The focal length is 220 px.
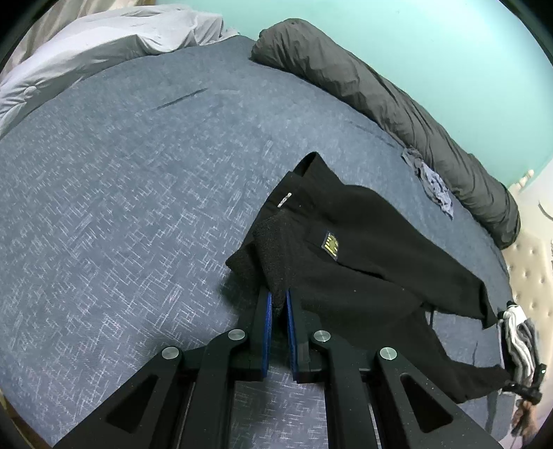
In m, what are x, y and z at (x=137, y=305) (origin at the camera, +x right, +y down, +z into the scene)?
(-0.133, 0.076, 0.164)

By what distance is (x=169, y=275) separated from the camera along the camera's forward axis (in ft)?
0.64

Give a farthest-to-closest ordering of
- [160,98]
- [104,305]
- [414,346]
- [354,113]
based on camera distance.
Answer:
[354,113] > [160,98] > [414,346] > [104,305]

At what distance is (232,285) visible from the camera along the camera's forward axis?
21.9 cm

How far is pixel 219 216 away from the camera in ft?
0.84

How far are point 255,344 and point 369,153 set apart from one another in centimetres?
61.0

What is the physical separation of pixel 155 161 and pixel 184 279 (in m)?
0.17

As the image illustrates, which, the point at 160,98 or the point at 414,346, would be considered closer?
the point at 414,346

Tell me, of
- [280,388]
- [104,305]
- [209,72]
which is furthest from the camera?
[209,72]

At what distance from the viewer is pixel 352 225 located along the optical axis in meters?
0.27

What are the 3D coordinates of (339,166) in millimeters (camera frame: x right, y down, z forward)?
(136, -128, 444)

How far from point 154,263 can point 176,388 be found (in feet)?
0.57

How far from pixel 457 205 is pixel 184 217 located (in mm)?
1104

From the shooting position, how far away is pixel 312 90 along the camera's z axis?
0.68 m

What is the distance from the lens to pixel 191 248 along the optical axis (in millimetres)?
221

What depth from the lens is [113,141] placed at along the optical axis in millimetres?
245

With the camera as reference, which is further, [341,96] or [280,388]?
[341,96]

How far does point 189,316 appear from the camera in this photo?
0.601 ft

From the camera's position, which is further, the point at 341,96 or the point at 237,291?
the point at 341,96

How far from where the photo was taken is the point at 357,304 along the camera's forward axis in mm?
203

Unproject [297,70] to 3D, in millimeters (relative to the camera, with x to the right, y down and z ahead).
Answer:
(79, -599, 682)

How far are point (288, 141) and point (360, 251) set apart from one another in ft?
0.89

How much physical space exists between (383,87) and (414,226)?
0.64 metres
